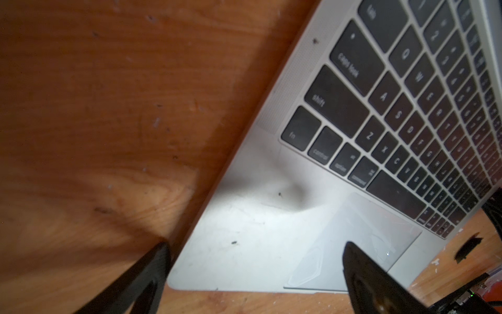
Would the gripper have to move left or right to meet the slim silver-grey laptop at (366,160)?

right

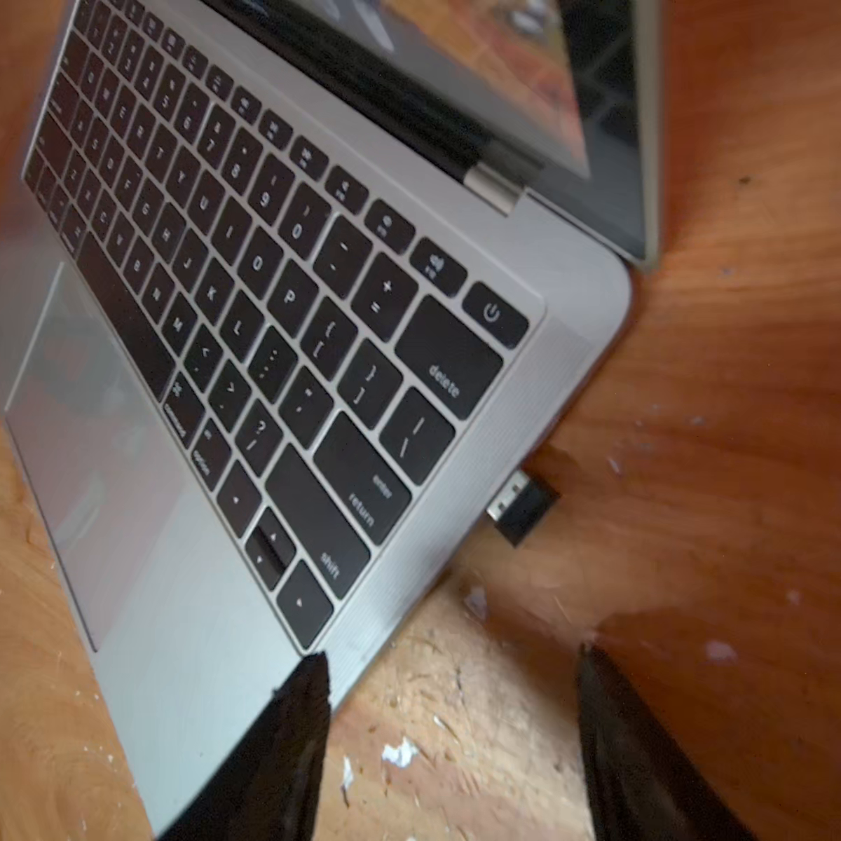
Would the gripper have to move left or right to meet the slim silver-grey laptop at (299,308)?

left

